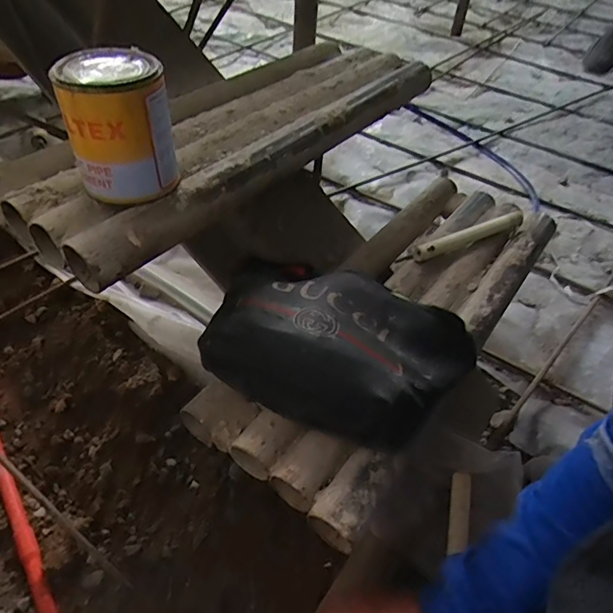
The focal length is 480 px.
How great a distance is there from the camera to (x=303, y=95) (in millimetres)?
598

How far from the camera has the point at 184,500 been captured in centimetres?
69.4

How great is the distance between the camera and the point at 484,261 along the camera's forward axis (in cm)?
65.4

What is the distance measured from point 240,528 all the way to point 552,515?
1.359 feet

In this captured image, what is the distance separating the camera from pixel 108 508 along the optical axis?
0.693 meters

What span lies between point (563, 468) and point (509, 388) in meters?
0.429

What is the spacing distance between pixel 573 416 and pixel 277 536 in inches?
19.87

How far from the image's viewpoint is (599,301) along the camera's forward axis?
36.62 inches

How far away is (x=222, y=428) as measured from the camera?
1.552ft

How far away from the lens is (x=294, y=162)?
538 millimetres

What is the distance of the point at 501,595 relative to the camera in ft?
1.275

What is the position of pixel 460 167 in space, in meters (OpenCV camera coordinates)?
(0.418, -0.376, 1.305)

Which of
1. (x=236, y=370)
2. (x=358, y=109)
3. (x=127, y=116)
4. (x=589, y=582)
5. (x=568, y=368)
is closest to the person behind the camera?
(x=589, y=582)

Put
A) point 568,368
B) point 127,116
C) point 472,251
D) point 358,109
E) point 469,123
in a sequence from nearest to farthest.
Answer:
point 127,116 < point 358,109 < point 472,251 < point 568,368 < point 469,123

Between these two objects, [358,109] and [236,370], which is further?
[358,109]

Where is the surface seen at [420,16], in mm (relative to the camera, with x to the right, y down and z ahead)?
(511, -1302, 2167)

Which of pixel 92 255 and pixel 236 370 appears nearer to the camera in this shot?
pixel 92 255

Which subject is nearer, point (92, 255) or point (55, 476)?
point (92, 255)

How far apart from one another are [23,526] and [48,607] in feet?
0.418

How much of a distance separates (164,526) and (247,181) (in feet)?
1.625

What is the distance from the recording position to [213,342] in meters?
0.465

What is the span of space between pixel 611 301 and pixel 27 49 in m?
1.075

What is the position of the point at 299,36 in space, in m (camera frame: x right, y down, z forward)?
(-0.018, -0.681, 1.215)
